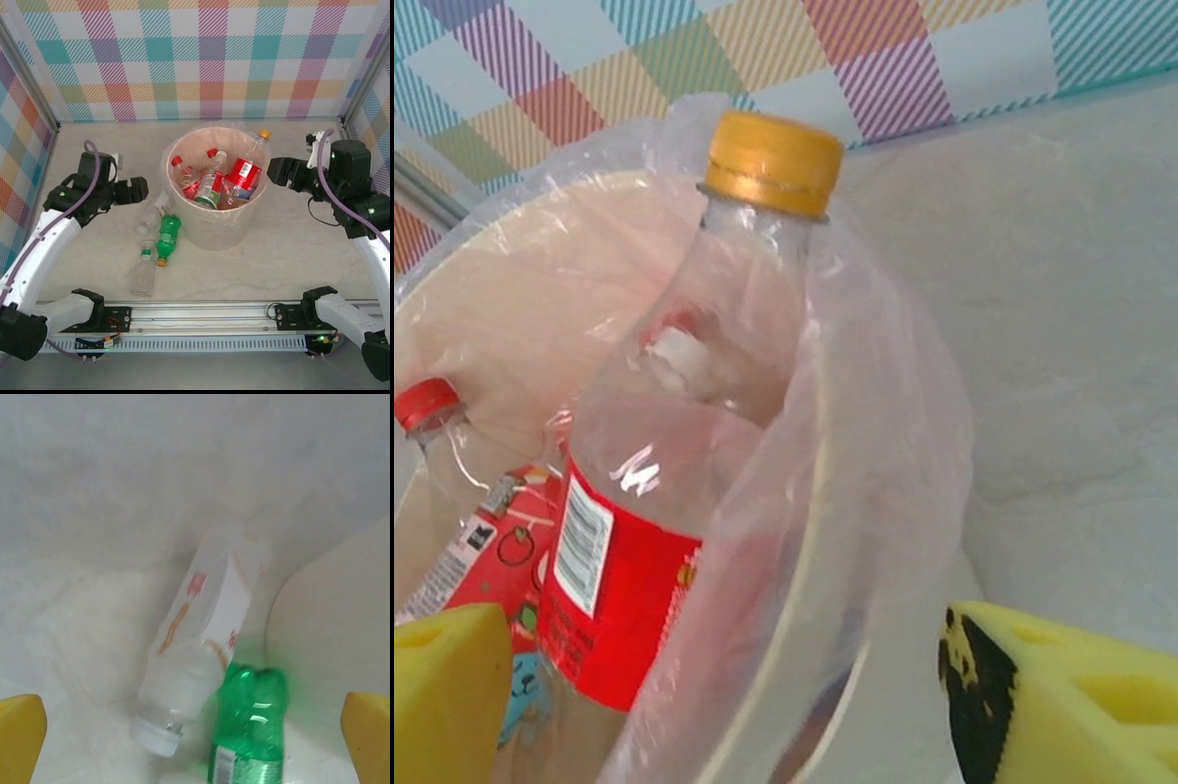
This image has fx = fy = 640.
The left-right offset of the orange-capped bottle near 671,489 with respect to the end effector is 1.1 cm to the left.
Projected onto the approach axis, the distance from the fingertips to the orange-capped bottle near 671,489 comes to 5.9 cm.
